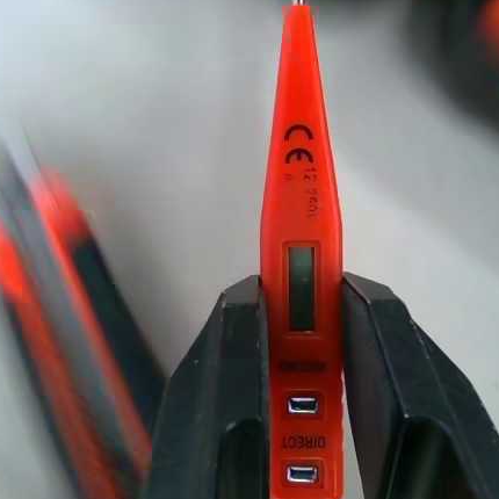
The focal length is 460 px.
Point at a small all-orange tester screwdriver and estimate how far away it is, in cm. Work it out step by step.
Pixel: (296, 196)
Edge pixels: (260, 254), (341, 253)
Size in the image = sqrt((341 - 260)^2 + (254 - 253)^2) = 81 px
True size ≈ 1.6 cm
Distance = focal length * true size / size in the image = 460 * 1.6 / 81 = 9.1 cm
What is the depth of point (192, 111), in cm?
13.8
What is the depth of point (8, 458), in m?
0.120
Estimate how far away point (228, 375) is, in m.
0.065
